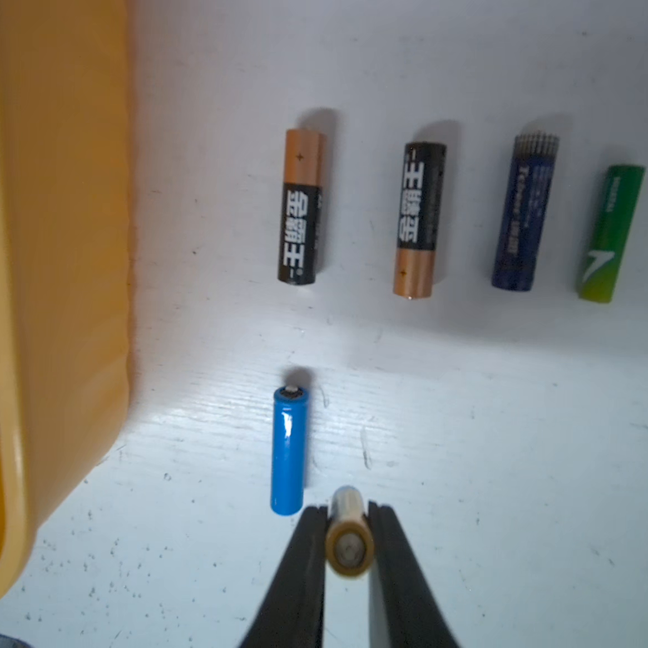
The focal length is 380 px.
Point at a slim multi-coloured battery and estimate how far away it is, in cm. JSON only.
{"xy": [536, 146], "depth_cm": 11.6}
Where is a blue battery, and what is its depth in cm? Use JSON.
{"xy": [291, 399], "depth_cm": 14.3}
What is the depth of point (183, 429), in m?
0.16
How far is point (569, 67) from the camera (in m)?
0.12
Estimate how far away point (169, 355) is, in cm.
15.3
